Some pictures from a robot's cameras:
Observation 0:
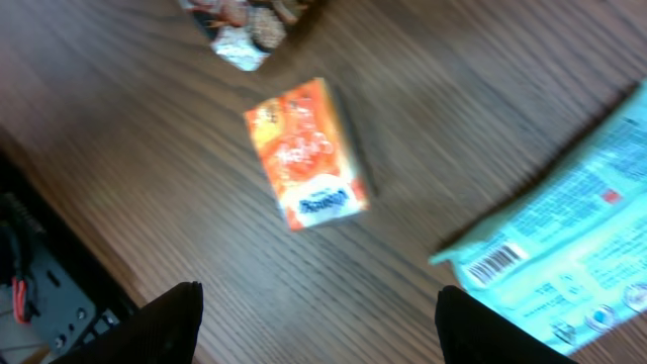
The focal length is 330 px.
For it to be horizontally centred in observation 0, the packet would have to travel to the left.
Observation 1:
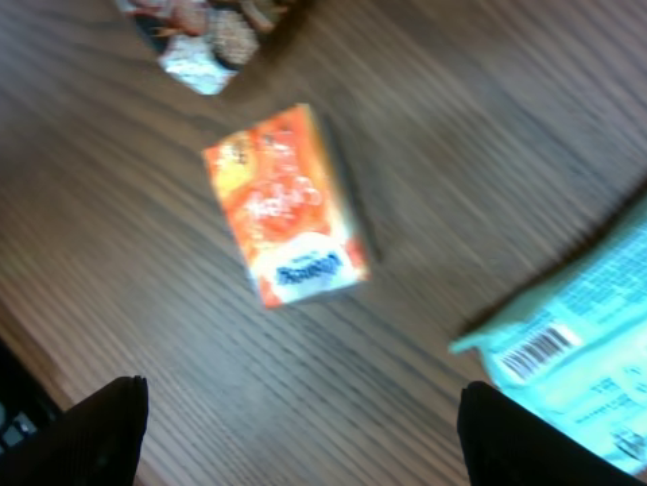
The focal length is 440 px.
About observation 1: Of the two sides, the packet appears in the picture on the right.
